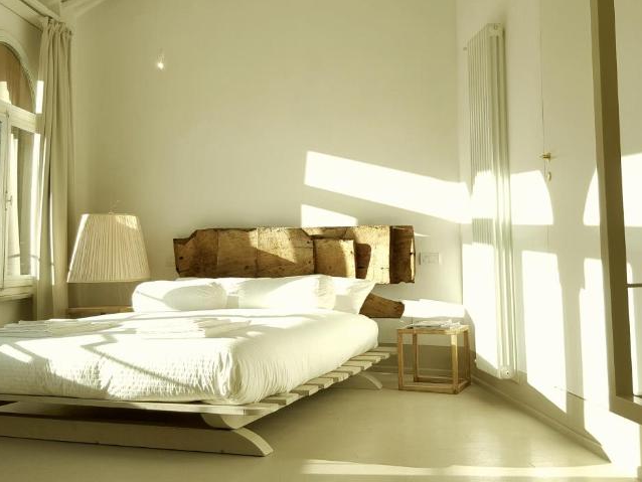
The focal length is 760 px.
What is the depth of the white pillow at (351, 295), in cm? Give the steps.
Endpoints: (332, 283), (375, 283)
True size ≈ 31.9 cm
Size in pixels = 375 − 332 = 43 px
Distance = focal length × true size / size in pixels = 760 × 31.9 / 43 = 563.8 cm
